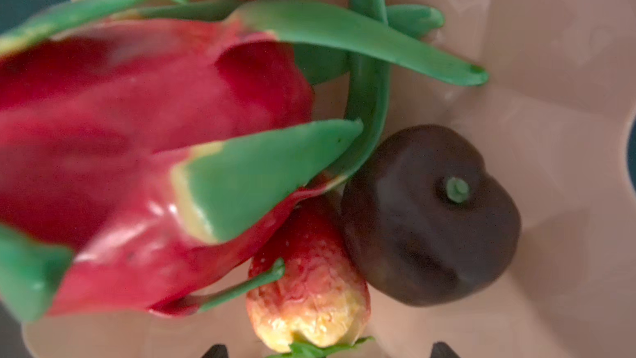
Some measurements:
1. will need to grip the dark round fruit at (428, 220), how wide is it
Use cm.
Around 5.5 cm.
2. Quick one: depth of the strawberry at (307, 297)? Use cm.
Around 10.8 cm.
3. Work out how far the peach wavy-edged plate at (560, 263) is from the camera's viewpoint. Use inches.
Around 3.9 in.
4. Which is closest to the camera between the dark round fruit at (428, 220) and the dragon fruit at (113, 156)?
The dragon fruit.
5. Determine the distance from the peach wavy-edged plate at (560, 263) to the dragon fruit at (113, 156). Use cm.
Around 14.2 cm.
